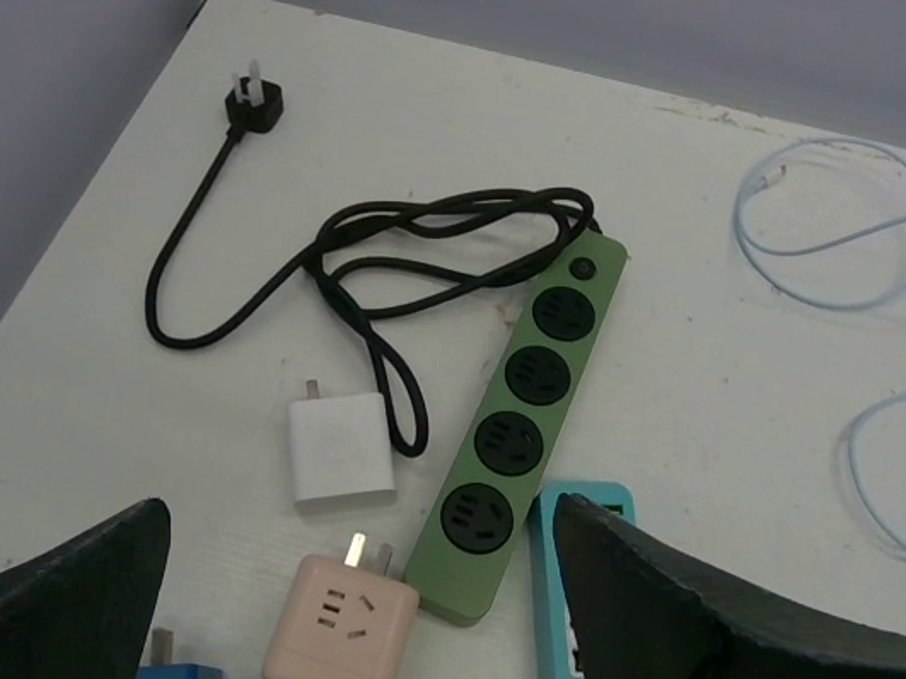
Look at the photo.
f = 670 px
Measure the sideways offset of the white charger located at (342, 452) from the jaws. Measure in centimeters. 2.1 cm left, roughly.
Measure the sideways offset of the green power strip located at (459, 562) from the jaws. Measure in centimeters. 3.8 cm right, roughly.
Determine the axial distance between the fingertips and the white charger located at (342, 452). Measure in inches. It's 5.1 in.
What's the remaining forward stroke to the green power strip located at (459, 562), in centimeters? The green power strip located at (459, 562): 7.7 cm.
